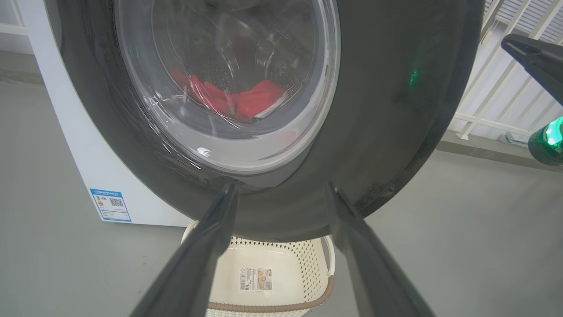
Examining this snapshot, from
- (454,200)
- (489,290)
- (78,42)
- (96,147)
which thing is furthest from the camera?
(454,200)

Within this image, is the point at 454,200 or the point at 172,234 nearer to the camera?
the point at 172,234

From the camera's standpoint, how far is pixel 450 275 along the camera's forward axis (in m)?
0.71

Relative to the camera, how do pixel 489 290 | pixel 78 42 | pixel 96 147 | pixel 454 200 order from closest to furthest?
pixel 78 42, pixel 96 147, pixel 489 290, pixel 454 200

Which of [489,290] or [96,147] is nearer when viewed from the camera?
[96,147]

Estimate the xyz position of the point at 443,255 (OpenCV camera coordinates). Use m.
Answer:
(0.596, 0.317, 0.777)

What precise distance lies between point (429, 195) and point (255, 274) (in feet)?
3.19

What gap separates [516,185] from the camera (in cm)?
139.4

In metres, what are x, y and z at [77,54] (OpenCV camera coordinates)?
(-0.247, -0.139, 0.245)

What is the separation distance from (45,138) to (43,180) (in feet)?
0.62

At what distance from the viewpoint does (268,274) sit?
544 mm

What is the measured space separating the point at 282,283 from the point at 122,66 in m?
0.55

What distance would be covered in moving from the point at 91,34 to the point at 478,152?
1.98m

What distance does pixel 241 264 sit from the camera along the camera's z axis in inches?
21.25

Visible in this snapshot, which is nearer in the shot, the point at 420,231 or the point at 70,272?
the point at 70,272

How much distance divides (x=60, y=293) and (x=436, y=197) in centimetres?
139.4

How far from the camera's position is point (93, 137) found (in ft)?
1.27

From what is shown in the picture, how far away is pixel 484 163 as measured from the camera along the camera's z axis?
1487 mm

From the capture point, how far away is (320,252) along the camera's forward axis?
51.6 centimetres

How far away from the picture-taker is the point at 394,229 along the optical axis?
0.81 m

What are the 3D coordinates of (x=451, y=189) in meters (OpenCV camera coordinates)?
(0.926, 0.110, 1.157)

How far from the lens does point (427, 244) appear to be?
79.7 cm

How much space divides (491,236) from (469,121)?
2.724 ft
